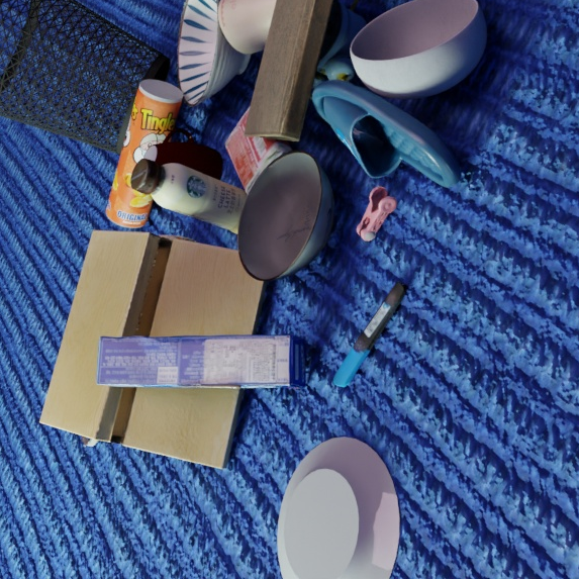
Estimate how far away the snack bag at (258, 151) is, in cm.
116.1
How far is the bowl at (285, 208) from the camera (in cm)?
103.9
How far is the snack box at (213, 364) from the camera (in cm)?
100.0
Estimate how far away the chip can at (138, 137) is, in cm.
132.5
